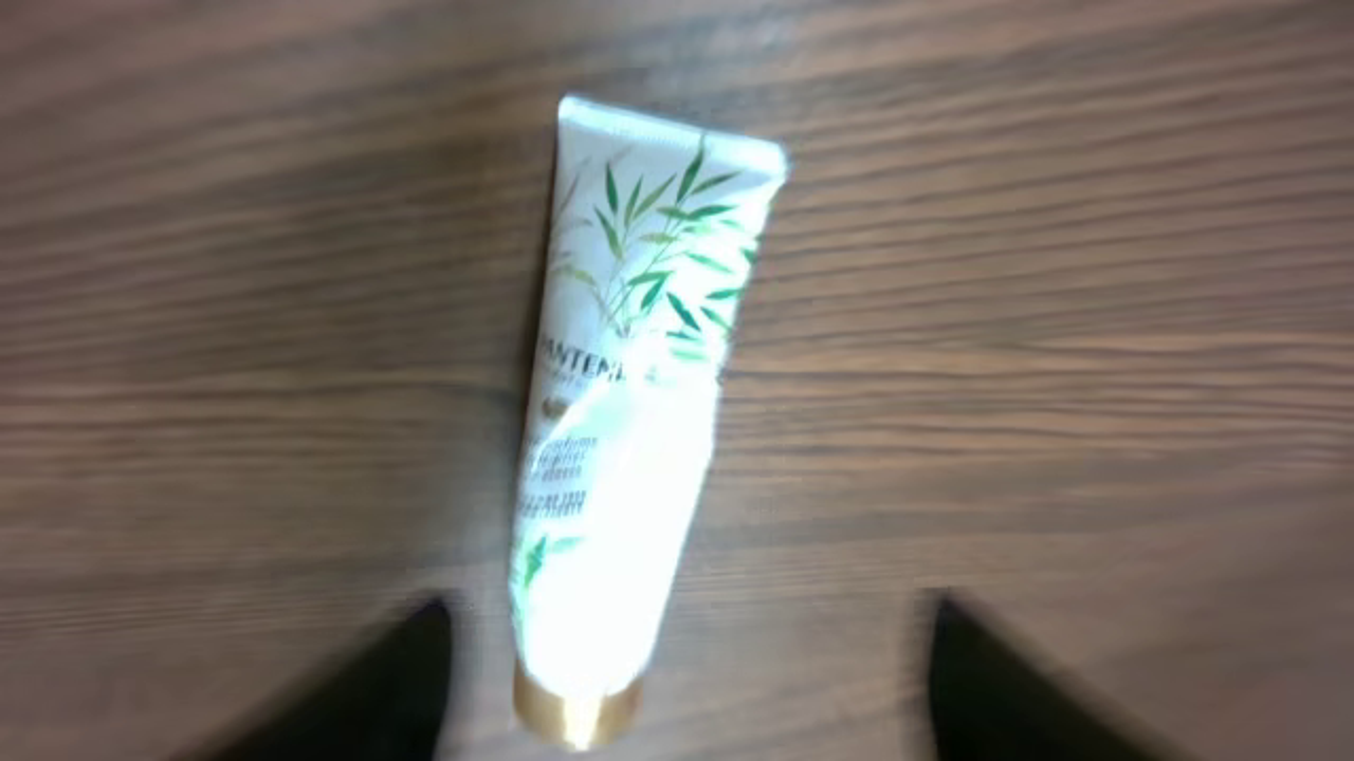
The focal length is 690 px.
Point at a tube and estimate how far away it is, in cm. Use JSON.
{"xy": [665, 187], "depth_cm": 18.4}
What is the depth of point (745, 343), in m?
0.240
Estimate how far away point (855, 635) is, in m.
0.301
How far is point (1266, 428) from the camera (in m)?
0.285
